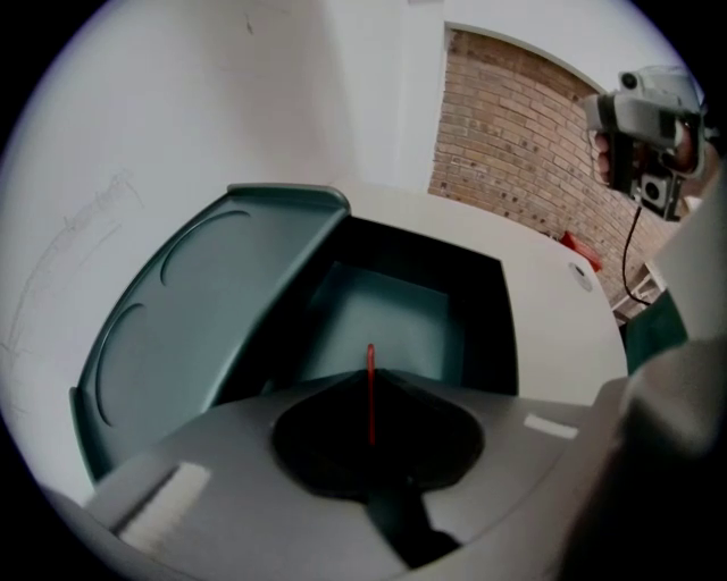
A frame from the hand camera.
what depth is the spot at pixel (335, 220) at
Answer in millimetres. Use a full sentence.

The spot at pixel (335, 220) sits 104 mm from the camera.

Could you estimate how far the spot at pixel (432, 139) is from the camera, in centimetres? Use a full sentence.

Measured from the camera, the spot at pixel (432, 139) is 71.1 cm away.

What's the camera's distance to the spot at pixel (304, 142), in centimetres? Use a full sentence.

In this image, the depth of the spot at pixel (304, 142) is roughly 20.5 cm.

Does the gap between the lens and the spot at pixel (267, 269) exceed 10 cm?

Nope

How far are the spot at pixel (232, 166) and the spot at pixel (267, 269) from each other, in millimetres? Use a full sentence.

The segment joining the spot at pixel (232, 166) and the spot at pixel (267, 269) has a length of 154 mm.

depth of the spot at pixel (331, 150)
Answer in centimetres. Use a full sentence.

From where the picture was taken, the spot at pixel (331, 150) is about 27.0 cm away.

